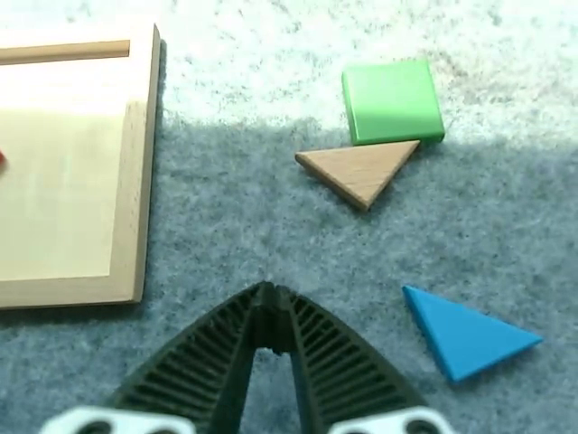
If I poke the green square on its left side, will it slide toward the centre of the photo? No
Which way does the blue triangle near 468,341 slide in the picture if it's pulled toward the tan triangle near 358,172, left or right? Left
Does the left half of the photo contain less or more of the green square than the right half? Less
